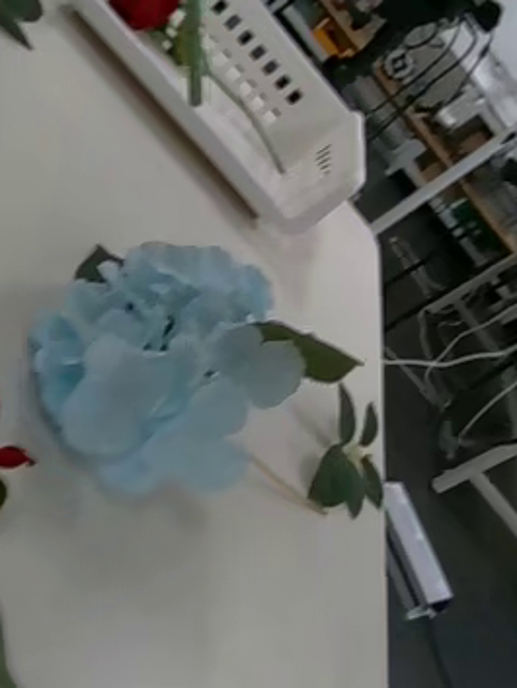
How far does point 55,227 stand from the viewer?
51.6cm

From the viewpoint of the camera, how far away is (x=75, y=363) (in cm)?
40.9

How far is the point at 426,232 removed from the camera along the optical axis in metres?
4.692

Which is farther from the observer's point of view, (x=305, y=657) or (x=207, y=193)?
(x=207, y=193)

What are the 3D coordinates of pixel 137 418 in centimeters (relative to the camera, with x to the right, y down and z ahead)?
(-6.2, 3.7, 39.2)

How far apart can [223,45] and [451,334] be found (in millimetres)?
3432

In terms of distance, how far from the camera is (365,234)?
118.0cm

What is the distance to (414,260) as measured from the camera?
14.409 ft

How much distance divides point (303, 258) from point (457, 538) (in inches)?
89.50

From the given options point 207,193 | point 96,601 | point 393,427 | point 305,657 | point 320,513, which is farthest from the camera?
point 393,427

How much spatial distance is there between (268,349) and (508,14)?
2642 millimetres

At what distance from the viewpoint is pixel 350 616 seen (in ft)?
1.840

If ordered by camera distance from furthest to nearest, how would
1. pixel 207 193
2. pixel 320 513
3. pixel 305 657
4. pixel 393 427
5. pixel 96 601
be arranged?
pixel 393 427 → pixel 207 193 → pixel 320 513 → pixel 305 657 → pixel 96 601

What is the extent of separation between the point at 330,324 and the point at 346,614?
352mm

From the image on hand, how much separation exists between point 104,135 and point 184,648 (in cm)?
42.3

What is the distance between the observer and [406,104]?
3.003 metres

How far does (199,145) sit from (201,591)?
469 mm

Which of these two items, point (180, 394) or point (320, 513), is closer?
point (180, 394)

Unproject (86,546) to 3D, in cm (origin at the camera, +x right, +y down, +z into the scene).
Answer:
(-8.7, 10.2, 39.2)

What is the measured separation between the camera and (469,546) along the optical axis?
2.949m

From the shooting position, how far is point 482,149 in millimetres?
2704

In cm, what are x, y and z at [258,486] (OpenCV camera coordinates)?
(-0.1, 9.9, 55.3)

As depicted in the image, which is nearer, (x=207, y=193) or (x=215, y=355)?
(x=215, y=355)
